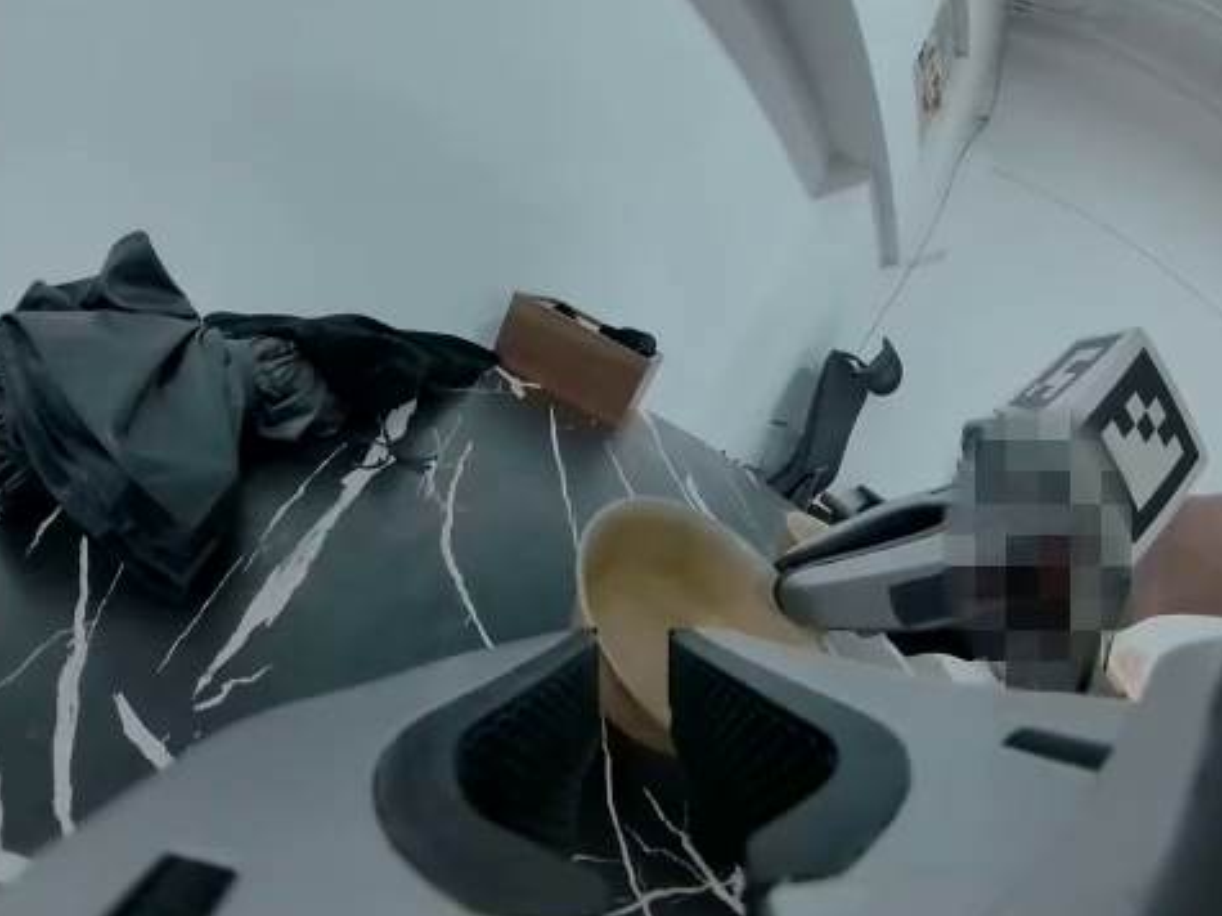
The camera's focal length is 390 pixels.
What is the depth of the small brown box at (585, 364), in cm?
50.6
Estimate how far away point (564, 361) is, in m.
0.48
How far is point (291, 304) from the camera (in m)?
0.33
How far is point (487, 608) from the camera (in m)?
0.18
